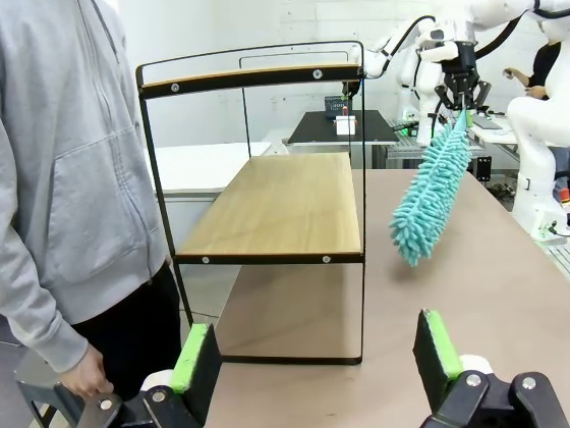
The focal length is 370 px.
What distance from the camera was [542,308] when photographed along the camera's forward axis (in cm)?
46.3

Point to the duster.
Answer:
(430, 191)

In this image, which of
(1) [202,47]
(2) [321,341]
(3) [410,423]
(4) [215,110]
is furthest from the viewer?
(4) [215,110]

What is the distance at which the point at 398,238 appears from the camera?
562 mm

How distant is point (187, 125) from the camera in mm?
2619

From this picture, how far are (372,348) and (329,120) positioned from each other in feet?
7.115

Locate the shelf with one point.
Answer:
(279,205)

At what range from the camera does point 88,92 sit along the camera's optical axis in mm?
467

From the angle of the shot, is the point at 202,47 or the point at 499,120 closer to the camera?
the point at 499,120

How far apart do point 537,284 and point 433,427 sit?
60.3 cm

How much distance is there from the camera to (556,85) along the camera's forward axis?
0.756 metres

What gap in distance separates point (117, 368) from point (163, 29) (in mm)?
2270

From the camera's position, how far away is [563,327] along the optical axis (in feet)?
1.360

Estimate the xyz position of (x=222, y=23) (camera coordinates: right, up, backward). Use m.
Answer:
(-0.619, 1.869, -3.273)

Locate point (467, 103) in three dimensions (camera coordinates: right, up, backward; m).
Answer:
(0.385, 0.234, -0.690)

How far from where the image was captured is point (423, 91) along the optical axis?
6.133 feet

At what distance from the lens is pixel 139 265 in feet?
1.902

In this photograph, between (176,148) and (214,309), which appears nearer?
(176,148)

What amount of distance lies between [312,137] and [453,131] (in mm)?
1443
